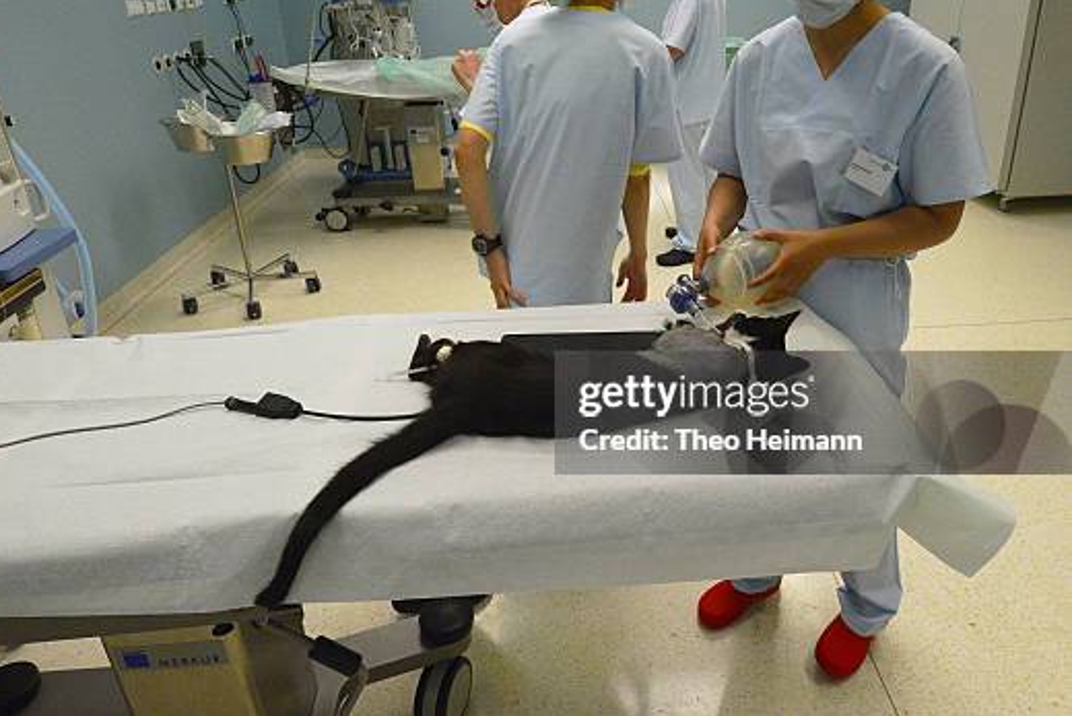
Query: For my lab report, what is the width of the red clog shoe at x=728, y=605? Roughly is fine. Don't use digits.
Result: eleven centimetres
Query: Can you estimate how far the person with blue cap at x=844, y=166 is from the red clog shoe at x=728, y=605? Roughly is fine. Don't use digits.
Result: one hundred fourteen centimetres
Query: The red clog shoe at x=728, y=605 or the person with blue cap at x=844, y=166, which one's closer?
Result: the person with blue cap
